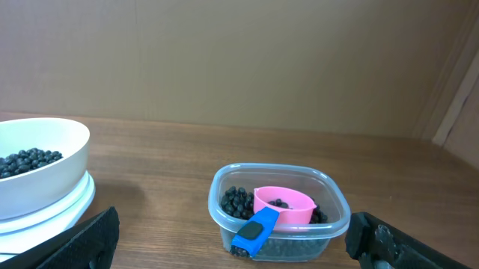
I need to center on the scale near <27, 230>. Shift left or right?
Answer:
Easy: left.
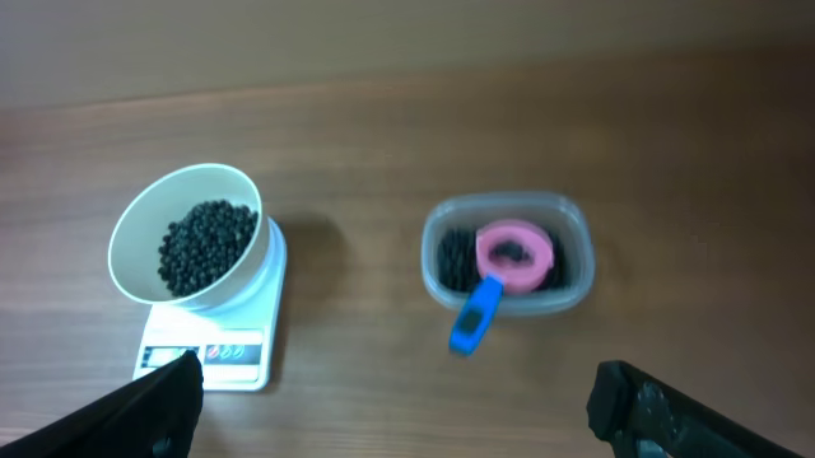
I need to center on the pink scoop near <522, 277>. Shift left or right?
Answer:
Easy: right.
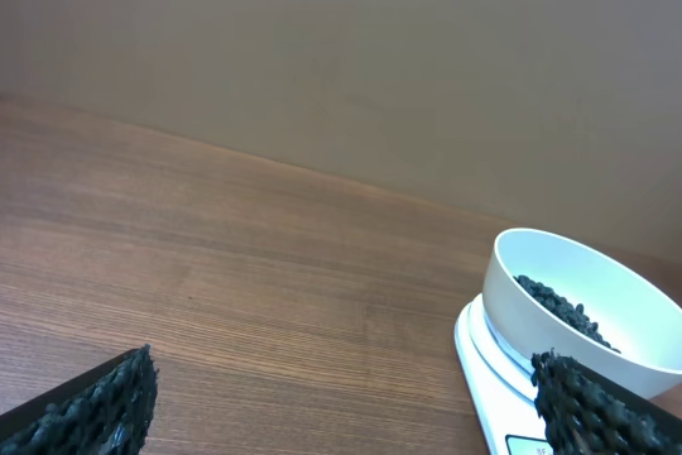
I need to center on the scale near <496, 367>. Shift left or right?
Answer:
Easy: right.
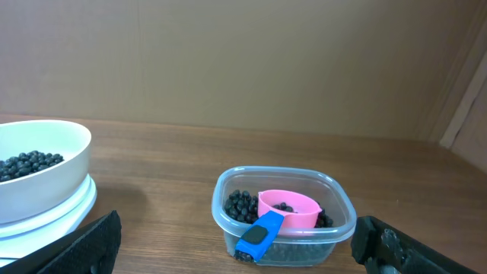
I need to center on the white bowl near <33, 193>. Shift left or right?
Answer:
Easy: left.
